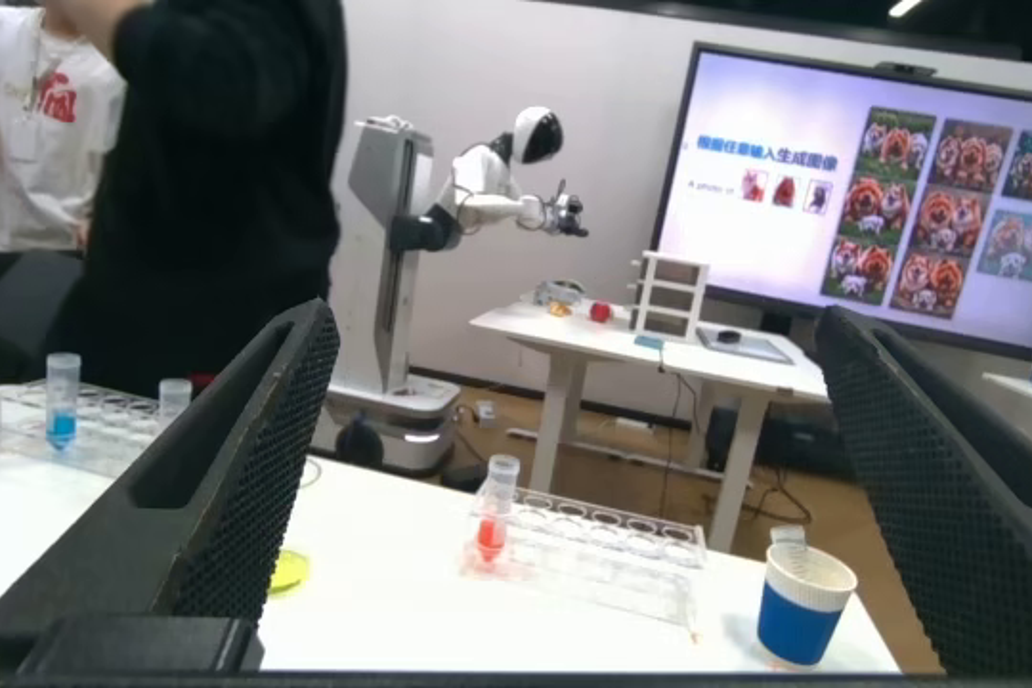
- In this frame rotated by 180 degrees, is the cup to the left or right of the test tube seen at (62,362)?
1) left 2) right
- 1)
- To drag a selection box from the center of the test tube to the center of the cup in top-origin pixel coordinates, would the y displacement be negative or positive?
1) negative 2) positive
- 2)
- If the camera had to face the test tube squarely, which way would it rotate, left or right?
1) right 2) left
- 2)
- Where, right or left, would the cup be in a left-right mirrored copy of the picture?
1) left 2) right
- 1)
